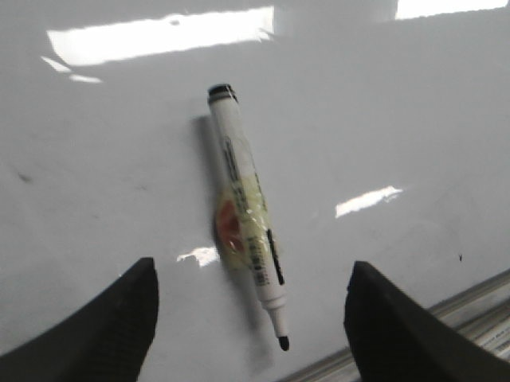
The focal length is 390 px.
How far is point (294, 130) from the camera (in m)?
0.227
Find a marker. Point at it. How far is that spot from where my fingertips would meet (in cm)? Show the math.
Where the fingertips would meet: pixel (254, 286), depth ~ 11.6 cm
Marker: pixel (259, 246), depth ~ 19.2 cm
Forward = object depth - fingertip depth = 19.2 - 11.6 = 7.6 cm
Right of the fingertips ~ 0.2 cm
Down from the fingertips ~ 0.2 cm
Total distance = sqrt(forward**2 + right**2 + down**2) = sqrt(7.6**2 + 0.2**2 + 0.2**2) = 7.6 cm
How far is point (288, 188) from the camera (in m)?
0.218
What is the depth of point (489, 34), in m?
0.319
